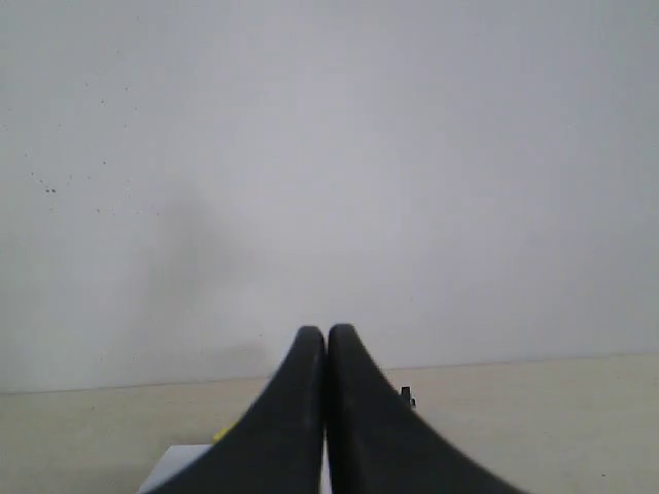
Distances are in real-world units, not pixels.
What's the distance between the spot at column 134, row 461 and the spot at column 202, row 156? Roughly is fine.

38 centimetres

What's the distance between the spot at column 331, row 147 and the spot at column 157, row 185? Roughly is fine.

24 centimetres

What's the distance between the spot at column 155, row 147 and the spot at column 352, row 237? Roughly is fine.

28 centimetres

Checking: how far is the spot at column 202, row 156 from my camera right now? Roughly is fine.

66 centimetres

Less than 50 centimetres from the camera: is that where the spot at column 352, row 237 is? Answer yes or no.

no

